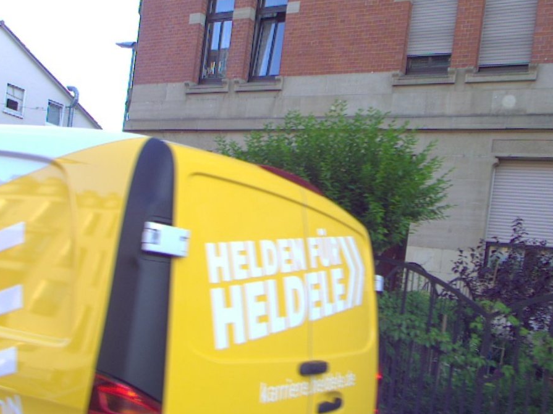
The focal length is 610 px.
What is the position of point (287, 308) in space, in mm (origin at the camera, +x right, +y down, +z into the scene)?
(34, 322, 1976)

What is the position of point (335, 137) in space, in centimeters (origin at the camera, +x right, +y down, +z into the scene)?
(50, -55, 520)

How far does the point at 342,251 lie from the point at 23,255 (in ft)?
4.36

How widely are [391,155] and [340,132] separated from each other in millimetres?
428

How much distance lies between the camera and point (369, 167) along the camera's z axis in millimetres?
5034

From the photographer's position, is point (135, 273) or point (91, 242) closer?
point (91, 242)

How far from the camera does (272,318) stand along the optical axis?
185cm

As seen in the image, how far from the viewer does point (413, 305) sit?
570cm

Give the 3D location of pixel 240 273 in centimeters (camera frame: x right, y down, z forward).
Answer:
(-10, 19, 176)

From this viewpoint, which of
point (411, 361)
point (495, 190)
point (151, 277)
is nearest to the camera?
point (151, 277)

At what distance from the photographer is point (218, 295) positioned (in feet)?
5.13

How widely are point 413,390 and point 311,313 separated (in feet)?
10.2

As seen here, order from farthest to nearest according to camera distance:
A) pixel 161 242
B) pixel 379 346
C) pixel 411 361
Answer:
pixel 411 361
pixel 379 346
pixel 161 242

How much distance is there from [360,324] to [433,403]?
11.6 feet

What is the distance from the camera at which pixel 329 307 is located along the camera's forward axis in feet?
7.38

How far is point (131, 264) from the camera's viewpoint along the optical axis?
1436mm

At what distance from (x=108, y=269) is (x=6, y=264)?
0.82 feet

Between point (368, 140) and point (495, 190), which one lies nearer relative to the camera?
point (368, 140)

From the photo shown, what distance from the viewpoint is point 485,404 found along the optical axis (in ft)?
15.0

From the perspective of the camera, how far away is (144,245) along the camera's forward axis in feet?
4.62

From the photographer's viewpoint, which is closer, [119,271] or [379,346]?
[119,271]

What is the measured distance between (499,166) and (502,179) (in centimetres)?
22

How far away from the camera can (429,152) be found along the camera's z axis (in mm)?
4855
